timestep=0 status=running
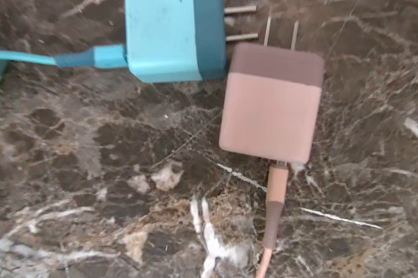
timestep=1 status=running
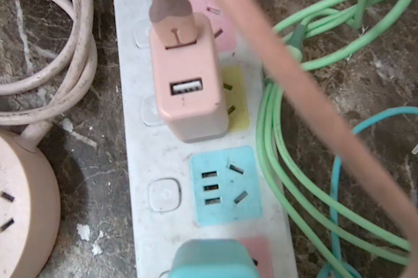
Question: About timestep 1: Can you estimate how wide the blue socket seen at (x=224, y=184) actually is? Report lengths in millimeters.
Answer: Around 33 millimetres, I'd say.

